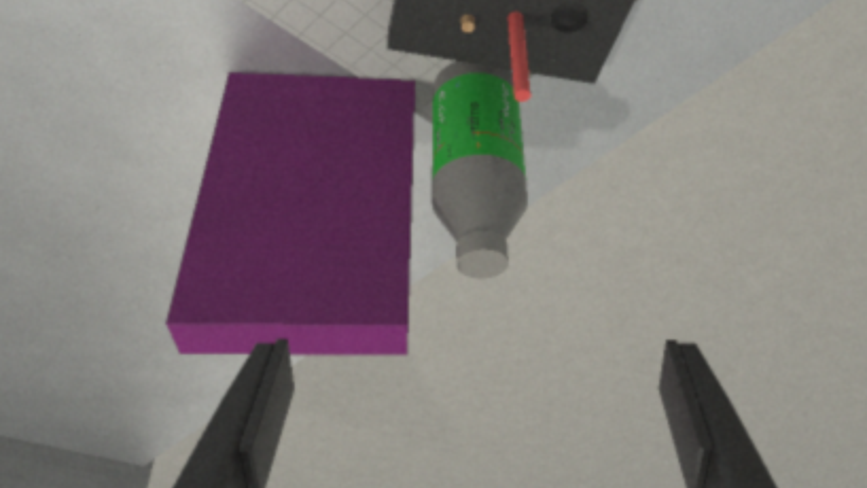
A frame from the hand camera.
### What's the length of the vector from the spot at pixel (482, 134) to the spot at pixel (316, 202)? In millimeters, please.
106

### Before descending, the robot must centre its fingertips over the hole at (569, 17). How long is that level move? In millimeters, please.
186

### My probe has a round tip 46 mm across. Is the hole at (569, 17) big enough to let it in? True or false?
false

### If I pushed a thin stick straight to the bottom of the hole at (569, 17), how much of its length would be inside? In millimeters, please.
7

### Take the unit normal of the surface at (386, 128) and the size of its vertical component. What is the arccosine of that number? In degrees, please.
90

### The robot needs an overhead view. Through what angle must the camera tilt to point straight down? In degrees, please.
55

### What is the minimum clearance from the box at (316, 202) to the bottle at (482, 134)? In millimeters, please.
12

